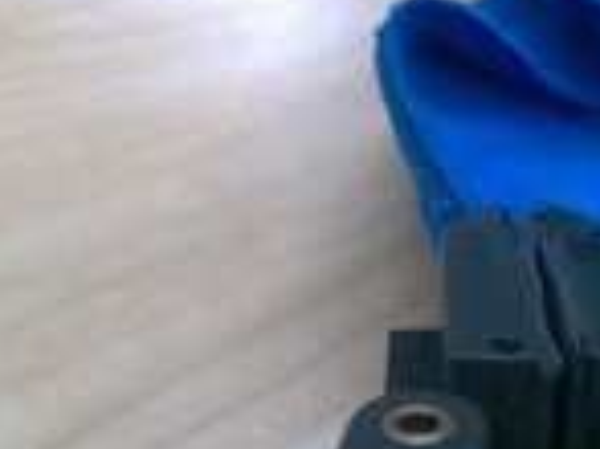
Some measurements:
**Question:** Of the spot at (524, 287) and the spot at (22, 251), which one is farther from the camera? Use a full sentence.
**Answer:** From the camera's viewpoint, the farther of the spot at (22, 251) and the spot at (524, 287) is the spot at (22, 251).

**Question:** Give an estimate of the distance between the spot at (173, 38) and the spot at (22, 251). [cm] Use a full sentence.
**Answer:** The actual distance between the spot at (173, 38) and the spot at (22, 251) is close to 6.8 centimetres.

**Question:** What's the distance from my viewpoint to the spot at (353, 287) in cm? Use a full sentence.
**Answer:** The image puts the spot at (353, 287) at a depth of 17.2 centimetres.

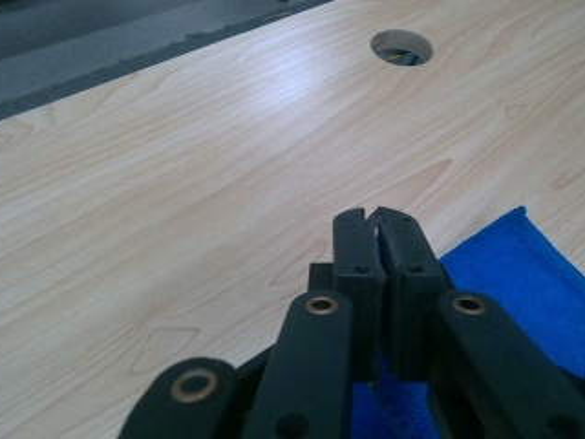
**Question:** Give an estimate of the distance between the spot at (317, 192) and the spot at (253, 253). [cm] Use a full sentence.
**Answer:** The actual distance between the spot at (317, 192) and the spot at (253, 253) is close to 5.0 centimetres.

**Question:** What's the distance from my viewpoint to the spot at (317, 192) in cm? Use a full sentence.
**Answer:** The image puts the spot at (317, 192) at a depth of 22.2 centimetres.

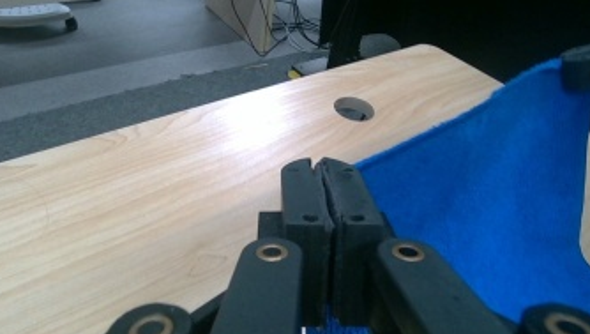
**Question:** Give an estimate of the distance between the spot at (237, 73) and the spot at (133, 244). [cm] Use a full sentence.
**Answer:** The actual distance between the spot at (237, 73) and the spot at (133, 244) is close to 136.0 centimetres.

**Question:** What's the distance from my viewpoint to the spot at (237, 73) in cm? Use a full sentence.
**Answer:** The image puts the spot at (237, 73) at a depth of 156.9 centimetres.

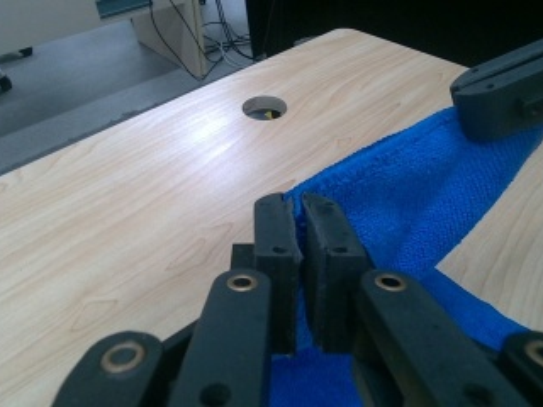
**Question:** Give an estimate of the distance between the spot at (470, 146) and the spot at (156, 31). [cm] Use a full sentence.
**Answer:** The actual distance between the spot at (470, 146) and the spot at (156, 31) is close to 178.5 centimetres.

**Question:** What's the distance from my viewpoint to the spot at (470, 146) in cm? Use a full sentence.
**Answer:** The image puts the spot at (470, 146) at a depth of 15.1 centimetres.

